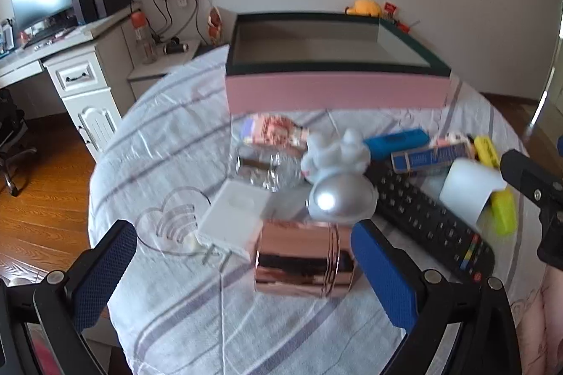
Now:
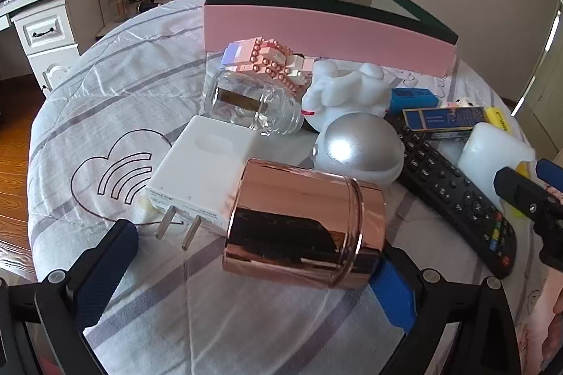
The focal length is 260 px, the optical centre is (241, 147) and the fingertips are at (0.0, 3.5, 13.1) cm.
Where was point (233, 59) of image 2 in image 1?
[249, 133]
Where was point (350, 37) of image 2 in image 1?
[350, 91]
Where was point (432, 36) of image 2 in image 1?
[426, 75]
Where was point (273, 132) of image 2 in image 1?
[282, 185]
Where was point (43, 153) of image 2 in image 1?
[108, 205]
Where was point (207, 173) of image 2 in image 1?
[235, 222]
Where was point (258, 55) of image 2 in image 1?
[267, 131]
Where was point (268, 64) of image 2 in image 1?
[274, 137]
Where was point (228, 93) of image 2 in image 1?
[247, 160]
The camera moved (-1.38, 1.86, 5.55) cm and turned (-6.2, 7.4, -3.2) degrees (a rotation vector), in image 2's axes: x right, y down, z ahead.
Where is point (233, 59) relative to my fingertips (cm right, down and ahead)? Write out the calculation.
Match in image 1: (249, 133)
Lens distortion: too large to triangulate
Depth by eye: about 14.9 cm
Right of the camera: about -0.5 cm
Down from the camera: about -5.3 cm
From the fingertips = (right, down, depth) - fingertips = (-0.5, -5.3, 14.9) - (0.0, 3.5, 13.1) = (-0.5, -8.8, 1.8) cm
Would the fingertips close on that exact spot? no
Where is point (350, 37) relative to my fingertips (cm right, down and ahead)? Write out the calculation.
Match in image 1: (350, 91)
Lens distortion: too large to triangulate
Depth by eye: about 21.5 cm
Right of the camera: about 10.3 cm
Down from the camera: about -10.4 cm
From the fingertips = (right, down, depth) - fingertips = (10.3, -10.4, 21.5) - (0.0, 3.5, 13.1) = (10.3, -13.9, 8.4) cm
Would the fingertips close on that exact spot? no
